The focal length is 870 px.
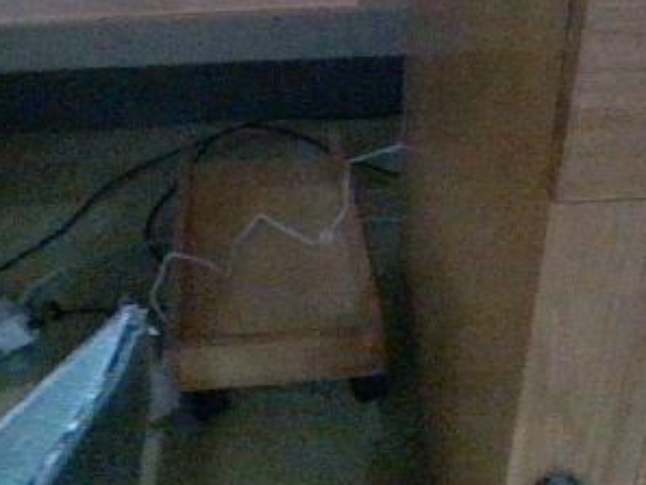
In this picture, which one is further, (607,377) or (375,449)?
(375,449)

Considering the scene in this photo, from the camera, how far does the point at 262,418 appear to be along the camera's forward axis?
1.060 meters

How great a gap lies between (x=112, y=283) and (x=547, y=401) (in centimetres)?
85.3

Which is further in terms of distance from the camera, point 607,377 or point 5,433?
point 607,377

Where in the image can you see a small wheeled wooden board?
(277,279)

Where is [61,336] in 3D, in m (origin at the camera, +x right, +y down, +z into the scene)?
(-0.353, 0.124, 1.196)

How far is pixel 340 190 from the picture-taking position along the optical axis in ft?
4.148

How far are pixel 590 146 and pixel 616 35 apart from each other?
2.44 inches

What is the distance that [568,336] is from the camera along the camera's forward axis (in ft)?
1.696

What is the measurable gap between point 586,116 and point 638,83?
0.029m

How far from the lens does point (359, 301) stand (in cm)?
106.9

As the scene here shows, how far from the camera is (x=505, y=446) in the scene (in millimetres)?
593

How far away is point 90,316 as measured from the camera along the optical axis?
1.224 meters

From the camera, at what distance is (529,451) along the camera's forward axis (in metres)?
0.579

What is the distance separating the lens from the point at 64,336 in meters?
1.195

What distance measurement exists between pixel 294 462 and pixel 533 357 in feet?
1.766

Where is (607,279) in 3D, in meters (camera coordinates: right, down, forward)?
(0.160, 0.020, 0.489)
